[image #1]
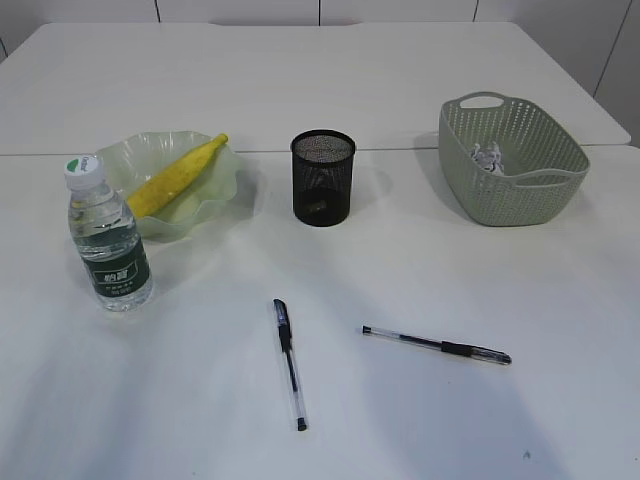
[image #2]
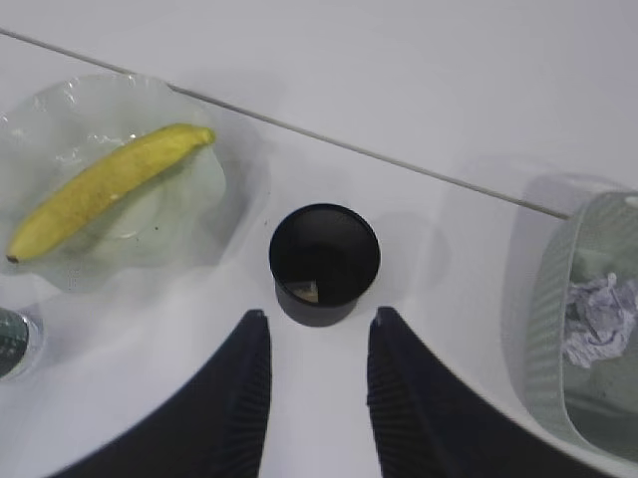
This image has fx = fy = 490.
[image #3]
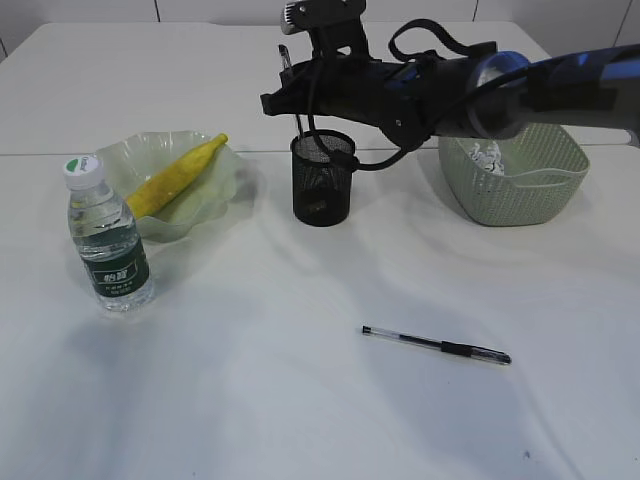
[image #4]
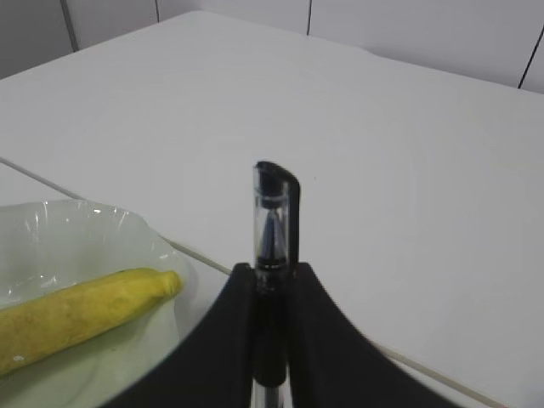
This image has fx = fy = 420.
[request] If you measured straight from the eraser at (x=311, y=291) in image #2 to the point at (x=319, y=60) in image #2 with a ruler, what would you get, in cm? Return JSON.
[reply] {"result_cm": 27.4}
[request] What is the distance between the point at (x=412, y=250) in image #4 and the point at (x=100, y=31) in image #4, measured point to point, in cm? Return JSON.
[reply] {"result_cm": 115.7}
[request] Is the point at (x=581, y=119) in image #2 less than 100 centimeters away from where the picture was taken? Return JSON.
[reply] {"result": true}
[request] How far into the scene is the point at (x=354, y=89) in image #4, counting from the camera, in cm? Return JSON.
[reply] {"result_cm": 66.4}
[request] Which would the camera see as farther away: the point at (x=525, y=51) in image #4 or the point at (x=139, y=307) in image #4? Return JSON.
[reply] {"result": "point at (x=525, y=51) in image #4"}
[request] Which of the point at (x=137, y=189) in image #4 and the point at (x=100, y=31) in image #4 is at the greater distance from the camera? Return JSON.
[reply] {"result": "point at (x=100, y=31) in image #4"}
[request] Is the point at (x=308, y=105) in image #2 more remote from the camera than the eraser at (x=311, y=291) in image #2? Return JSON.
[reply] {"result": true}
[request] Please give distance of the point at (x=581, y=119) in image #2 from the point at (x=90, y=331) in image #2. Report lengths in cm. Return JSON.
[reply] {"result_cm": 53.8}
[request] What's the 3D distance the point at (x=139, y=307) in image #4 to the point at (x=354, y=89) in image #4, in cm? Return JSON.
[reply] {"result_cm": 50.2}
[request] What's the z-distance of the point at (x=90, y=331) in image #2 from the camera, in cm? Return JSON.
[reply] {"result_cm": 43.7}
